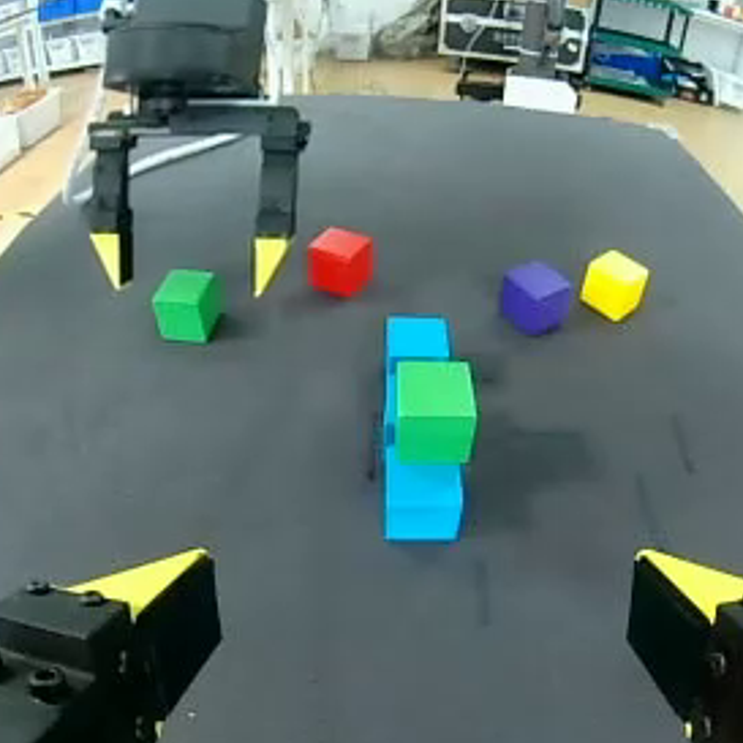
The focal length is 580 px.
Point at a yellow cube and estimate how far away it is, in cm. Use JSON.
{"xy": [619, 281], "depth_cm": 35.2}
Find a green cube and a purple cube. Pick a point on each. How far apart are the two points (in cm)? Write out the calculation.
Green cube: at (436, 393), depth: about 22.2 cm
Purple cube: at (532, 295), depth: about 33.0 cm
Gap across the image: about 7.4 cm
Depth gap = 33.0 - 22.2 = 10.8 cm
Total distance = sqrt(gap across the image^2 + depth gap^2) = sqrt(7.4^2 + 10.8^2) = 13.1 cm
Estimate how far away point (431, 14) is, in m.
3.596
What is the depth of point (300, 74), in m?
2.866
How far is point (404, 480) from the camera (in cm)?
22.5
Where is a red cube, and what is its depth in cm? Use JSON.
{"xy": [338, 257], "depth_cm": 34.2}
